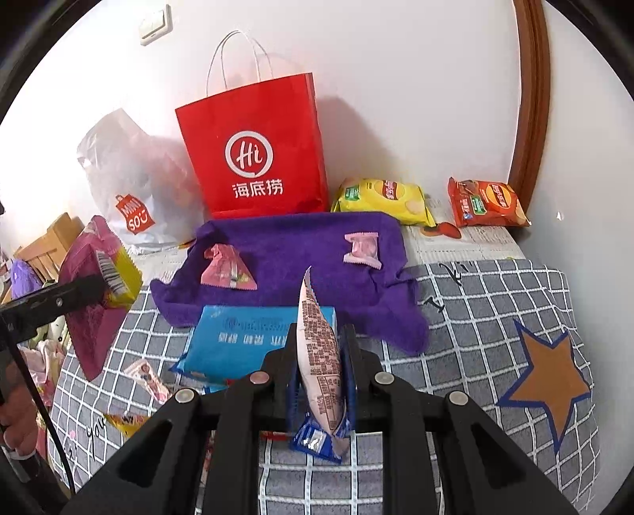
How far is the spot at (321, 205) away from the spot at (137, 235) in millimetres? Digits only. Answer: 403
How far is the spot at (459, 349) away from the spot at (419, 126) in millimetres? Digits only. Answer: 419
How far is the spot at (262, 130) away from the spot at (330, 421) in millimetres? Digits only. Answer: 375
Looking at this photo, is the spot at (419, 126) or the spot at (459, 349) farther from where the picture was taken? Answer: spot at (419, 126)
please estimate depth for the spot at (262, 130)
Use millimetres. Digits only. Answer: 322
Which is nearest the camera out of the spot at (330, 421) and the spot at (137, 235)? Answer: spot at (330, 421)
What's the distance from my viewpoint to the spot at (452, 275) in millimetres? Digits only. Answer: 324
